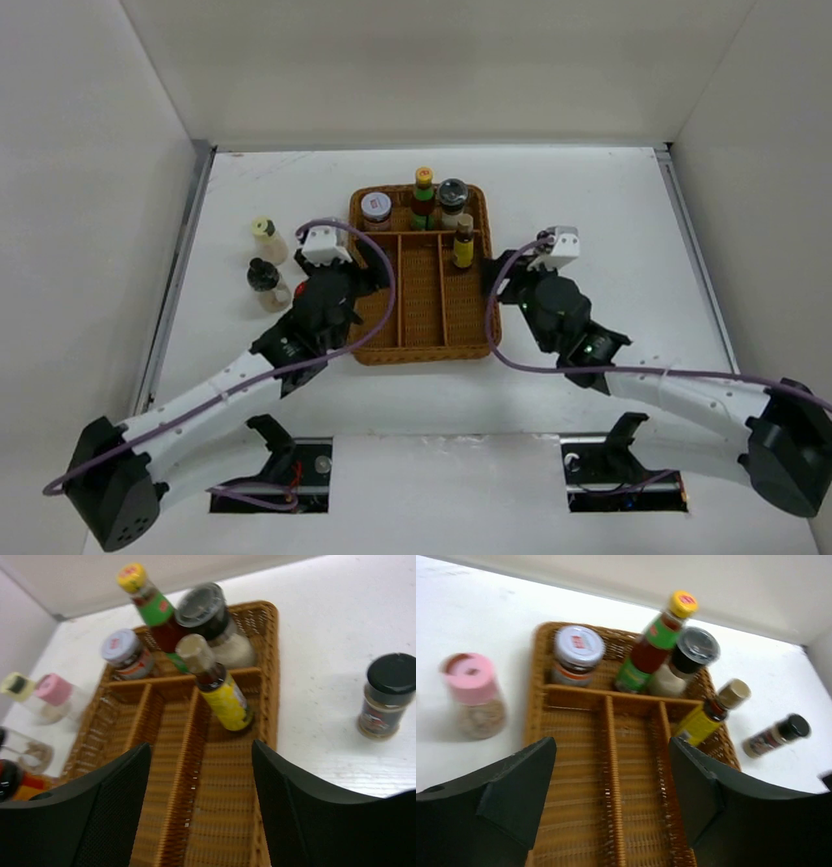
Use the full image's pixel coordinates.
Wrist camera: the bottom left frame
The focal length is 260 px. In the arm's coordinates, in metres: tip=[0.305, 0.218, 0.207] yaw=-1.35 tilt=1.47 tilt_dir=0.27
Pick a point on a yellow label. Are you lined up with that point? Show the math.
Yellow label: at (217, 688)
Spot straight below the gripper: (268, 811)
Offset right in the image: about -0.014 m
Offset up in the image: about 0.099 m
Image right, in the arm's axes = (cos(yaw), sin(yaw)) = (cos(-1.35), sin(-1.35)) = (0.219, -0.976)
Image up, in the arm's axes = (-sin(yaw), cos(yaw)) = (0.976, 0.219)
Move = offset right * image right + offset up * image up = -0.014 * (0.219, -0.976) + 0.099 * (0.976, 0.219) = (0.094, 0.035) m
New position = tip + move = (0.305, 0.218) + (0.094, 0.035) = (0.399, 0.253) m
Length of the move = sqrt(0.094^2 + 0.035^2) = 0.100 m
Lined up (within 0.02 m)? 0.100 >= 0.02, so no
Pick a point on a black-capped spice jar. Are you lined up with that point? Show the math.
Black-capped spice jar: at (386, 694)
Spot straight below the gripper: (268, 811)
Offset right in the image: about 0.127 m
Offset up in the image: about 0.061 m
Image right, in the arm's axes = (cos(yaw), sin(yaw)) = (cos(-1.35), sin(-1.35)) = (0.219, -0.976)
Image up, in the arm's axes = (-sin(yaw), cos(yaw)) = (0.976, 0.219)
Move = offset right * image right + offset up * image up = 0.127 * (0.219, -0.976) + 0.061 * (0.976, 0.219) = (0.087, -0.111) m
New position = tip + move = (0.305, 0.218) + (0.087, -0.111) = (0.392, 0.107) m
Length of the move = sqrt(0.087^2 + (-0.111)^2) = 0.141 m
Lined up (within 0.02 m)? 0.141 >= 0.02, so no
